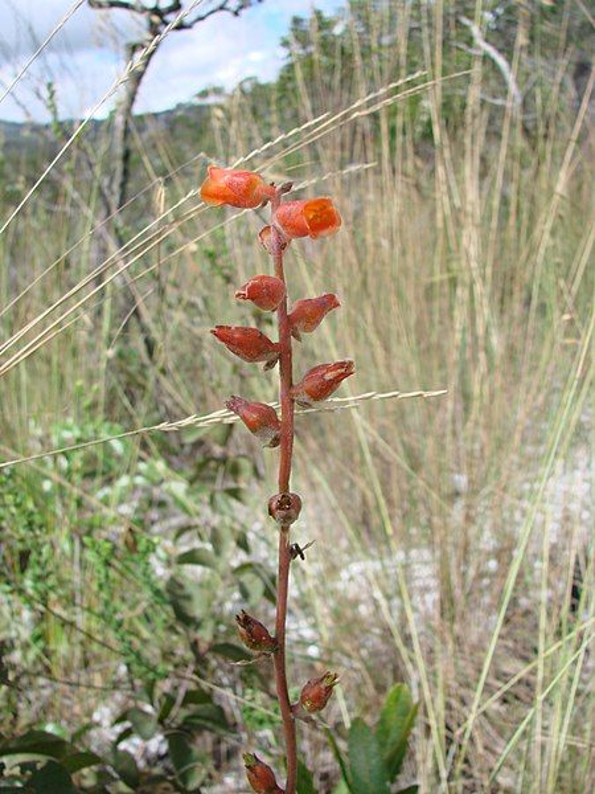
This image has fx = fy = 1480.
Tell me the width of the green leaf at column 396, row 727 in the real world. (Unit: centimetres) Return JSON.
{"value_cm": 1.3}
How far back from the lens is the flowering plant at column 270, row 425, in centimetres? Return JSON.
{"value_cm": 40.7}
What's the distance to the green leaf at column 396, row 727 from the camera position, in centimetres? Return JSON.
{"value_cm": 56.4}
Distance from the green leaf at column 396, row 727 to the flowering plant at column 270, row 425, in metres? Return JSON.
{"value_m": 0.201}
